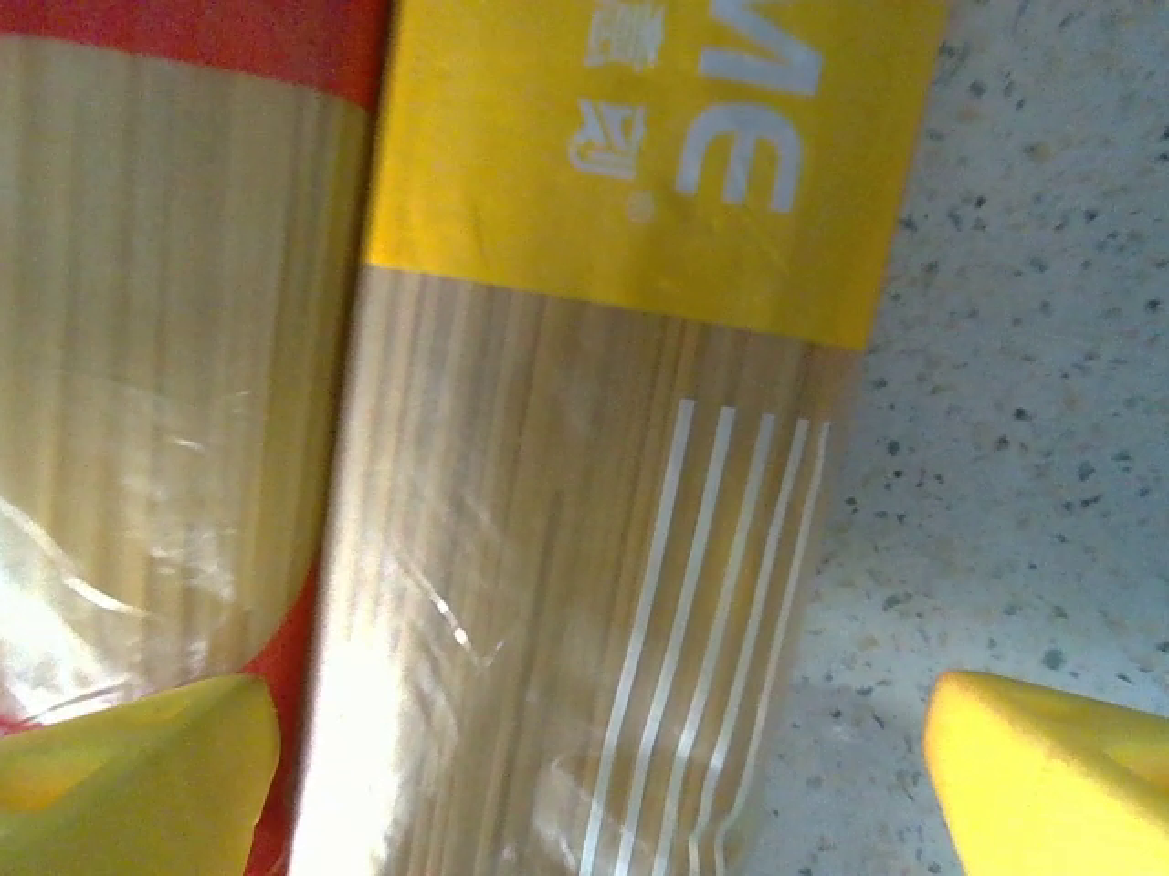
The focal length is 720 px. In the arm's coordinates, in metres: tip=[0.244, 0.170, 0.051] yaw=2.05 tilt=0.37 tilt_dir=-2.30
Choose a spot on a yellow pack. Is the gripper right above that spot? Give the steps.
Yellow pack: at (603, 513)
Going straight down, the gripper lands at: (609, 667)
Offset right in the image ≈ 0.000 m
Offset up in the image ≈ 0.024 m
Image right, in the arm's axes = (cos(yaw), sin(yaw)) = (cos(2.05), sin(2.05)) = (-0.461, 0.887)
Image up, in the arm's axes = (-sin(yaw), cos(yaw)) = (-0.887, -0.461)
Move = offset right * image right + offset up * image up = 0.000 * (-0.461, 0.887) + 0.024 * (-0.887, -0.461) = (-0.021, -0.011) m
New position = tip + move = (0.244, 0.170) + (-0.021, -0.011) = (0.223, 0.159) m
Distance to move = sqrt((-0.021)^2 + (-0.011)^2) = 0.024 m
Lined up (within 0.02 m)? 0.024 >= 0.02, so no
